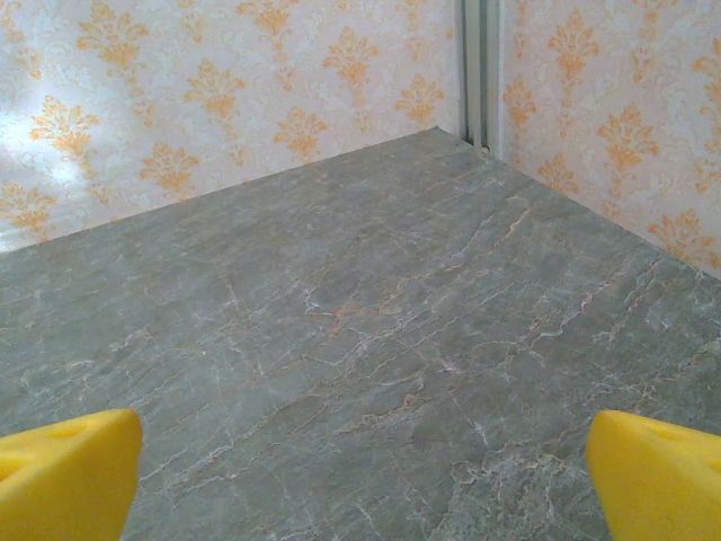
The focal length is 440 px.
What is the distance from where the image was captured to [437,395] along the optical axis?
0.724 feet

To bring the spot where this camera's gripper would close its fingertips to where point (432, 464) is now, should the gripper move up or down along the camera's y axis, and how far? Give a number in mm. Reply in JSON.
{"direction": "down", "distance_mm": 51}

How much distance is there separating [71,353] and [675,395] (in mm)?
351

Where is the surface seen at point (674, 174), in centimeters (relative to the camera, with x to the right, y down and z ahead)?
(22.5, -6.7, 31.7)

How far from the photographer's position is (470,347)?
24.2 cm

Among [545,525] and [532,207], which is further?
[532,207]

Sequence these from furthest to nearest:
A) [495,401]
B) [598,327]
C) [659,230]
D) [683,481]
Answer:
1. [659,230]
2. [598,327]
3. [495,401]
4. [683,481]

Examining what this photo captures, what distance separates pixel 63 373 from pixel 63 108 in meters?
0.261

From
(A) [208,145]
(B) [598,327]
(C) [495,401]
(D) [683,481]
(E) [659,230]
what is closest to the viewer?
(D) [683,481]

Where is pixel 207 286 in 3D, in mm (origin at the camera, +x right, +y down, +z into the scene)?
(-118, 15, 330)

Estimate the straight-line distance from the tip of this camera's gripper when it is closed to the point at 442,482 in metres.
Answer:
0.111

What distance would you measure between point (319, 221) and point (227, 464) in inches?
8.82

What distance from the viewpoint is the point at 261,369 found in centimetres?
25.4

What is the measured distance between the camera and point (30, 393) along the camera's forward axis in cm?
26.7

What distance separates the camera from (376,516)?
0.582 ft

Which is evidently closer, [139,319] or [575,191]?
[139,319]

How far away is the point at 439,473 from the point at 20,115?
1.504 ft

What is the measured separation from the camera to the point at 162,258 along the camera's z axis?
37.6cm

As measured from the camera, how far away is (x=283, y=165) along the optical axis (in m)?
0.492

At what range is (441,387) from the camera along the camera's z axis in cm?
22.4

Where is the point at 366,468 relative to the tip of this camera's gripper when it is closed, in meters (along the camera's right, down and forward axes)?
(0.000, 0.054, 0.102)

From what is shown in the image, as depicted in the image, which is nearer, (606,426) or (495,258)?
(606,426)

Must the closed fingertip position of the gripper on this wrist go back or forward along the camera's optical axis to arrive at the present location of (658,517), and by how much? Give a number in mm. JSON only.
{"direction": "back", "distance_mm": 21}

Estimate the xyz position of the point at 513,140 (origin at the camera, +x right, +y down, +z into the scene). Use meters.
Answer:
(0.166, -0.142, 0.492)

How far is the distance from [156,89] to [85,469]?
0.426 m

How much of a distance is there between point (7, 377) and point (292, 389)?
19.8 cm

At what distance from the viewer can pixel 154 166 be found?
45.0 centimetres
